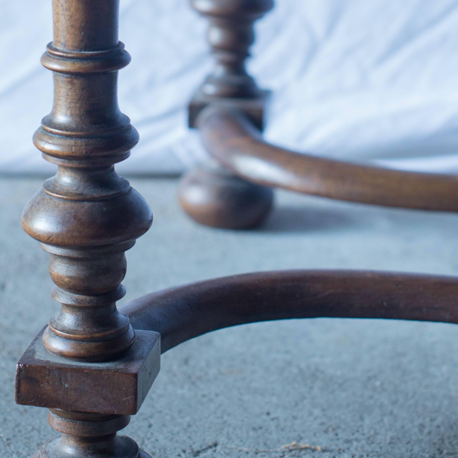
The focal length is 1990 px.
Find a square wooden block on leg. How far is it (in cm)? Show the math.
Location: (89, 378)
Edges: (15, 385), (158, 371)
Size in the image = √((158 - 15)² + (385 - 371)²) = 144 px
Actual size ≈ 8.1 cm
Depth = focal length · actual size / size in the image = 1990 · 8.1 / 144 = 111.9 cm
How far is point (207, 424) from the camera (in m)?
1.27
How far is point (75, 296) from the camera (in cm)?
112.7
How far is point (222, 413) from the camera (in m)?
1.29
